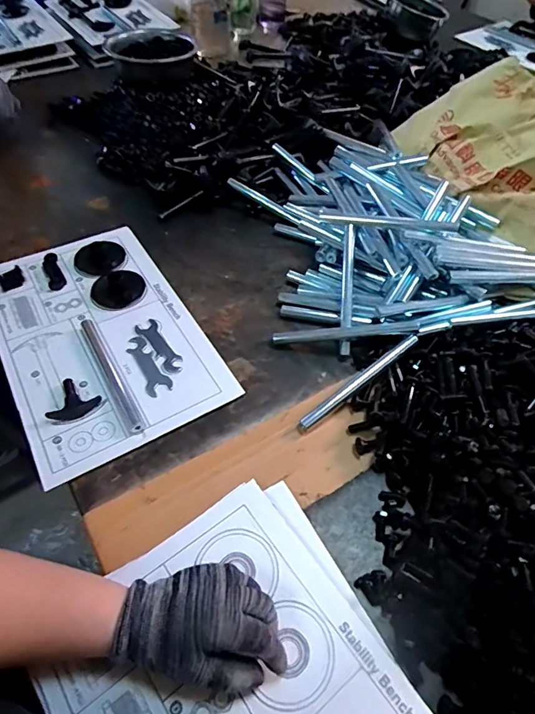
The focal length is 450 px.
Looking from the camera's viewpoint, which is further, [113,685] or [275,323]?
[275,323]

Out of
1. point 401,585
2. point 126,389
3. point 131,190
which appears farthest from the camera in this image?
point 131,190

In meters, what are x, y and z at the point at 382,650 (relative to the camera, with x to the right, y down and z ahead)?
(0.094, 0.239, 0.370)

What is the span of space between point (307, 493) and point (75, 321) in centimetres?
36.6

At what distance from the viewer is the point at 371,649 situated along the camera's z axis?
370mm

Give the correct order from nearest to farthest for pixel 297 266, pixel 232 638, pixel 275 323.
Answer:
pixel 232 638 < pixel 275 323 < pixel 297 266

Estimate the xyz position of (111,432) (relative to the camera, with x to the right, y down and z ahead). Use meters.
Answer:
(-0.170, 0.082, 0.495)

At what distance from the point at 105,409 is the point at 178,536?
17.3cm

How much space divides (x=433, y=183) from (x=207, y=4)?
917 millimetres

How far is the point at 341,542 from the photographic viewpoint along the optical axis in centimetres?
43.4

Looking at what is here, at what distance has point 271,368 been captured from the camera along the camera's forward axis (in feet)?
1.837

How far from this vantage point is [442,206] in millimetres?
641

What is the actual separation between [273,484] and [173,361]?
0.195 m

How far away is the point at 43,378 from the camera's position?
53.5 cm

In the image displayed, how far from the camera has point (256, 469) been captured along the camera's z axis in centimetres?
46.7

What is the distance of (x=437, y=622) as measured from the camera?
381mm

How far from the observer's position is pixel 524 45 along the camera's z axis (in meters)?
1.303

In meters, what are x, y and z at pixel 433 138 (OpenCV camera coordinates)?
(0.255, -0.334, 0.696)

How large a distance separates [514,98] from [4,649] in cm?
92.9

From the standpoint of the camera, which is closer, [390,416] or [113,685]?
[113,685]

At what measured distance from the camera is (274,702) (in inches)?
13.64

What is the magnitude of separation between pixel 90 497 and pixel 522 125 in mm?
753
